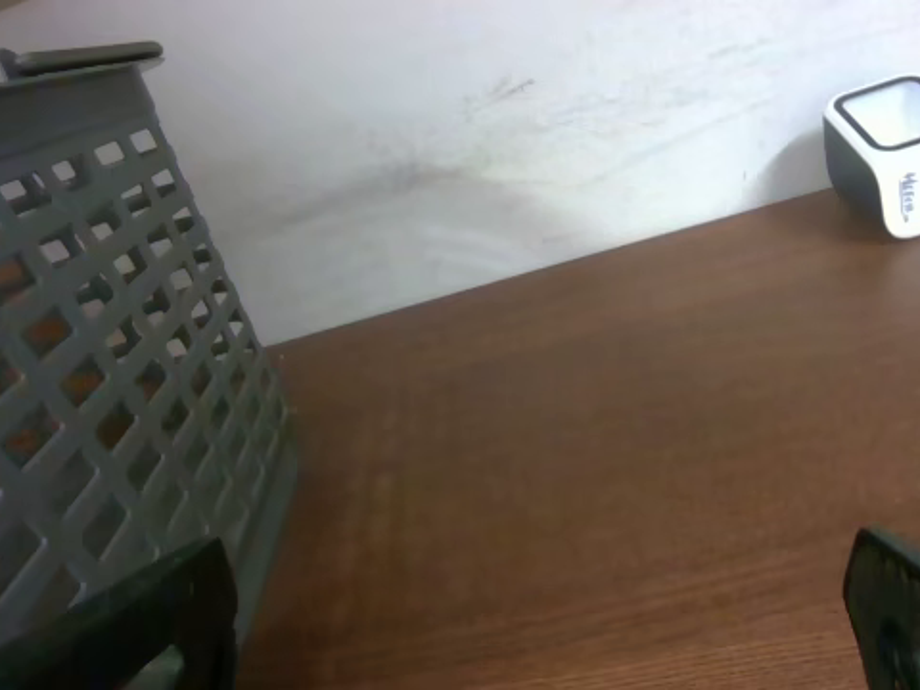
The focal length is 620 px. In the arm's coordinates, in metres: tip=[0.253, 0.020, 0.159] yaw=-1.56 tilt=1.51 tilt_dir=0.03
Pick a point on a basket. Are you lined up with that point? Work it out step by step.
Basket: pixel (85, 365)
Where the gripper would land if lowered straight down: below the image
Offset right in the image ~ -0.211 m
Offset up in the image ~ 0.164 m
Image right, in the arm's axes = (cos(yaw), sin(yaw)) = (cos(-1.56), sin(-1.56)) = (0.011, -1.000)
Image up, in the arm's axes = (-sin(yaw), cos(yaw)) = (1.000, 0.011)
Move = offset right * image right + offset up * image up = -0.211 * (0.011, -1.000) + 0.164 * (1.000, 0.011) = (0.162, 0.213) m
Target = tip + move = (0.253, 0.020) + (0.162, 0.213) = (0.415, 0.233) m
Length of the move = sqrt(0.162**2 + 0.213**2) = 0.268 m
Lined up (within 0.02 m)? 0.268 >= 0.02, so no
